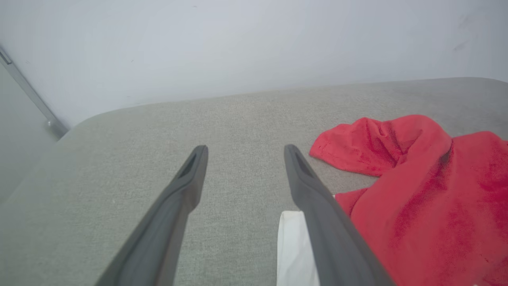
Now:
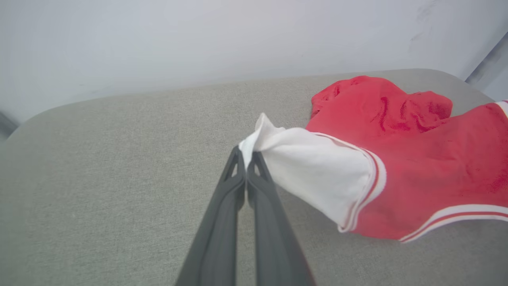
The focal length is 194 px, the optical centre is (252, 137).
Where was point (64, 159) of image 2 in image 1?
[110, 152]
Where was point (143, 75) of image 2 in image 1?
[183, 87]
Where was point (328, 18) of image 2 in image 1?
[361, 30]
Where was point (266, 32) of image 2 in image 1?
[298, 45]
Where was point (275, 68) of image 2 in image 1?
[306, 80]
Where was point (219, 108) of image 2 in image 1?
[254, 112]
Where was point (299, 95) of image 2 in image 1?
[334, 100]
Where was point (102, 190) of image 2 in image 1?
[142, 180]
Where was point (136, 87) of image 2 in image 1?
[175, 99]
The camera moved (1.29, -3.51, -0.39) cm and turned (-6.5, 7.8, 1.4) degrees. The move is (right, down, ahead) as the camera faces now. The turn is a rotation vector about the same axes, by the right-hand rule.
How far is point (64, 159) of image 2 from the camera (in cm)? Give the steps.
Same point in image 1: (110, 152)
Lens distortion: too large to triangulate
Estimated depth ≈ 27.9 cm
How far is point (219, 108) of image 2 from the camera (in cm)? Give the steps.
Same point in image 1: (254, 112)
Lens distortion: small
Corrected for the turn = (254, 112) rotated by (6.5, -7.8, -1.4) degrees = (226, 89)
Parallax in y = 89 - 108 = -19 px
Pixels from centre = 89 - 137 = -48 px
Depth = (focal length · move down - pixels from centre · move ahead) / parallax = (194 · (-3.51) - (-48) · (-0.39)) / (-19) = (-680.94 - 18.72) / (-19) = -699.66 / (-19) = 36.8 cm
